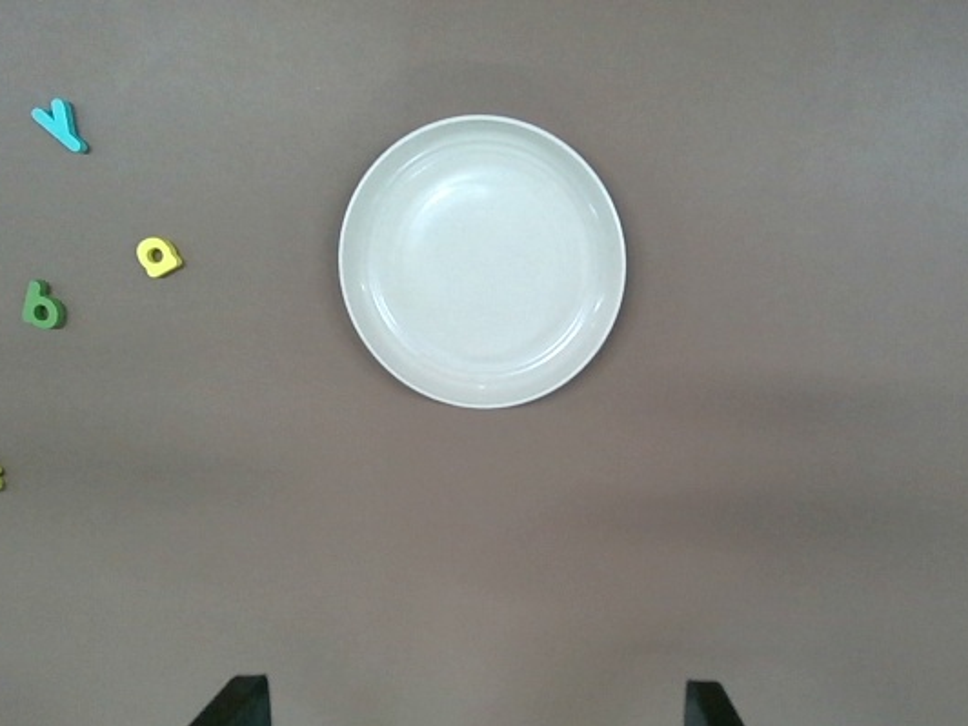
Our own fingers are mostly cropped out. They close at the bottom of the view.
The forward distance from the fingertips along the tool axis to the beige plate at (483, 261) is 36 cm.
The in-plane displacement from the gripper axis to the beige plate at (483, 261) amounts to 2 cm to the left and 15 cm up.
